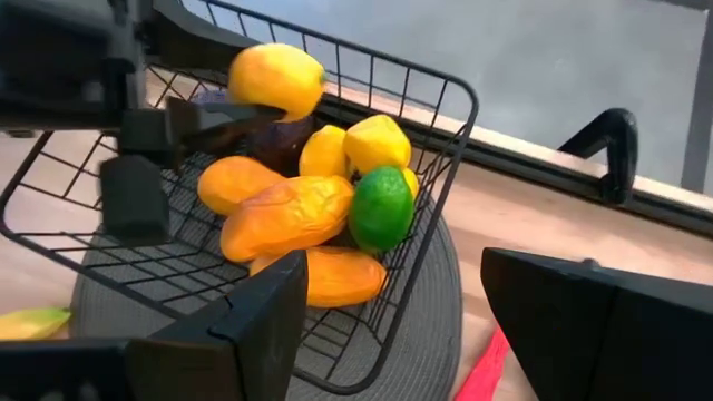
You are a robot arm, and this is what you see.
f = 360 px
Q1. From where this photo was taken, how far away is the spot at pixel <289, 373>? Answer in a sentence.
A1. It's roughly 0.087 m from the lens.

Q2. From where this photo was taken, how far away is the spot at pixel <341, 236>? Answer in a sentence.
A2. It's roughly 0.317 m from the lens.

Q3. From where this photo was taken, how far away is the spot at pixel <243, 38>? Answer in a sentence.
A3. It's roughly 0.259 m from the lens.

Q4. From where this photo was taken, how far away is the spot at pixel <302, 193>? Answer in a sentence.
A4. It's roughly 0.278 m from the lens.

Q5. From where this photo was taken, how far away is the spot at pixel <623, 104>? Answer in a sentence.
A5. It's roughly 1.334 m from the lens.

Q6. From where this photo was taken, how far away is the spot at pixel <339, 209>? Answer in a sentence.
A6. It's roughly 0.289 m from the lens.

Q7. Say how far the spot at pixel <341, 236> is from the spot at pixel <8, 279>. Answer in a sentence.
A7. It's about 0.344 m.

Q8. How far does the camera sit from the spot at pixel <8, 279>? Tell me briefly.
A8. Around 0.360 m.

